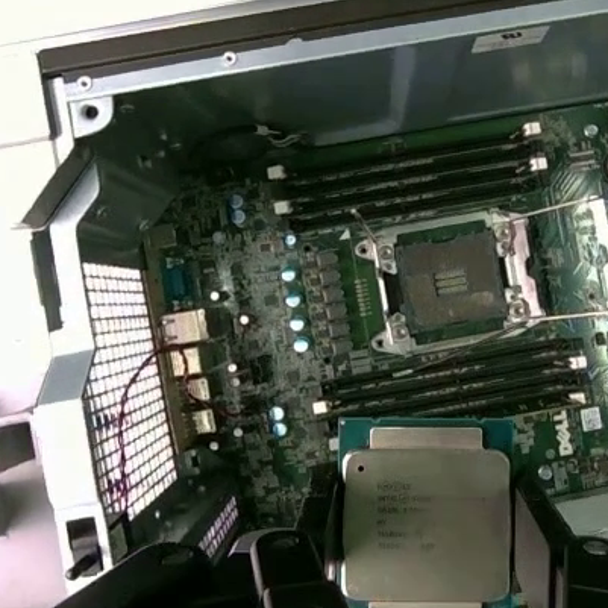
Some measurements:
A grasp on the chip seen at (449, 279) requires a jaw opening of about 5.9 cm.
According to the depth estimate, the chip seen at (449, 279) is 35.0 cm from the camera.
